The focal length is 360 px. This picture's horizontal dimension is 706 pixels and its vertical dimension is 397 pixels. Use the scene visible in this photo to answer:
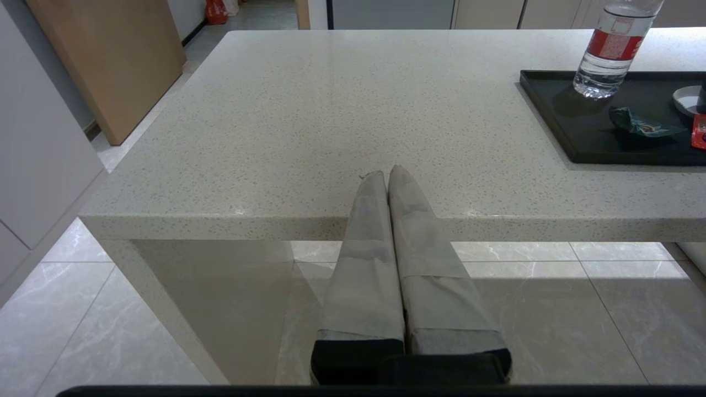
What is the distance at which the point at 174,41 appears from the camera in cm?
286.9

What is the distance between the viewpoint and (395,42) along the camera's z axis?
768 mm

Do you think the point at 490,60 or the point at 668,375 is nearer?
the point at 490,60

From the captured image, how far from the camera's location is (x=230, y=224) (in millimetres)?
384

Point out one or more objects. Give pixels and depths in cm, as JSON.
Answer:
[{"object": "teal sachet", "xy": [640, 122], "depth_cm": 49.9}, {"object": "off-white counter", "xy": [331, 111], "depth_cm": 54.4}, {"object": "black kettle tray", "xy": [557, 118], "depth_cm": 51.6}]

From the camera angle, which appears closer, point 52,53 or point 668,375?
point 668,375

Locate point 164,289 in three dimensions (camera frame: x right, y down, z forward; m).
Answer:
(-0.258, 0.116, 0.487)

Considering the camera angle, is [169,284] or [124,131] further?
[124,131]

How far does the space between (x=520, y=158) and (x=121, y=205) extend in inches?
18.72

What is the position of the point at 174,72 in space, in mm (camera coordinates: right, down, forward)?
(-1429, -1049, 2840)

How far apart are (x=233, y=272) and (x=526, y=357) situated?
0.95 m

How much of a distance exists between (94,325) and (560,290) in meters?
1.70

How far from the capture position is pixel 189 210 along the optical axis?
0.39 m

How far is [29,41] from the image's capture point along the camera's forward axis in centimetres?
159.1

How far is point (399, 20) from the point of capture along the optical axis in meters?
1.94

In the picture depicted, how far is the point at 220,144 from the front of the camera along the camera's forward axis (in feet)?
1.57

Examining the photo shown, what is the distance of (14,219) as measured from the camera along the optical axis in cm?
136.6

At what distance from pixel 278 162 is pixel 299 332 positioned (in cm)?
90.4
